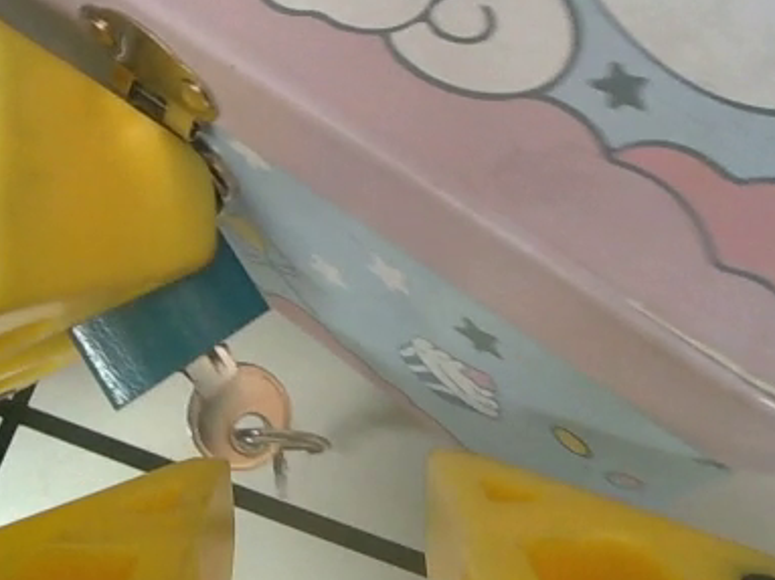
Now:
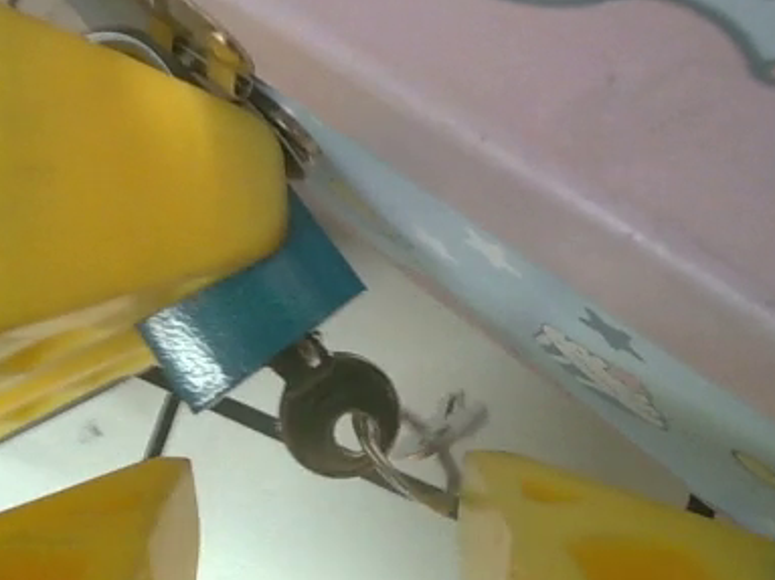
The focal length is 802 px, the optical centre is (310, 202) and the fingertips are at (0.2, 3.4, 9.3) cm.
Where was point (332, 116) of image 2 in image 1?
[289, 161]
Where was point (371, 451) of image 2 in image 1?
[266, 447]
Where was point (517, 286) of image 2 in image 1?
[402, 305]
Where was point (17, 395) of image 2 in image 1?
out of view
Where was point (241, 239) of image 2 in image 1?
[187, 253]
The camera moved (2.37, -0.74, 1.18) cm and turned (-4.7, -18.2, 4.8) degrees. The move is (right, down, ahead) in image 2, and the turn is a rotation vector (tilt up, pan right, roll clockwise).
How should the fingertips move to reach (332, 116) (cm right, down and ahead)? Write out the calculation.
Match in image 1: (289, 161)
Lens distortion: small
With the camera's turn undone = (289, 161) rotated by (4.7, 18.2, -4.8) degrees = (545, 82)
Shift in x = 545 - 332 = 213 px
Pixels from centre = 545 - 310 = 235 px
Depth = (focal length * move right - pixels from centre * move ahead) / shift = (802 * 2.37 - 235 * 1.18) / 213 = (1900.74 - 277.3) / 213 = 1623.44 / 213 = 7.6 cm
Right of the camera = (x - centre x) * depth / focal length = (332 - 310) * 7.6 / 802 = 0.2 cm
Down from the camera = (y - centre y) * depth / focal length = (116 - 202) * 7.6 / 802 = -0.8 cm
Offset = (right, down, depth) - fingertips = (0.2, -0.8, 7.6) - (0.2, 3.4, 9.3) = (0.0, -4.2, -1.7) cm
Would the fingertips close on that exact spot? no
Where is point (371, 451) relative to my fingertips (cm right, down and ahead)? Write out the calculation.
Match in image 1: (266, 447)
Lens distortion: small
With the camera's turn undone = (266, 447) rotated by (4.7, 18.2, -4.8) degrees = (542, 376)
Shift in x = 542 - 371 = 171 px
Pixels from centre = 542 - 310 = 232 px
Depth = (focal length * move right - pixels from centre * move ahead) / shift = (802 * 2.37 - 232 * 1.18) / 171 = (1900.74 - 273.76) / 171 = 1626.98 / 171 = 9.5 cm
Right of the camera = (x - centre x) * depth / focal length = (371 - 310) * 9.5 / 802 = 0.7 cm
Down from the camera = (y - centre y) * depth / focal length = (451 - 202) * 9.5 / 802 = 2.9 cm
Offset = (right, down, depth) - fingertips = (0.7, 2.9, 9.5) - (0.2, 3.4, 9.3) = (0.5, -0.5, 0.2) cm
Would the fingertips close on that exact spot? yes
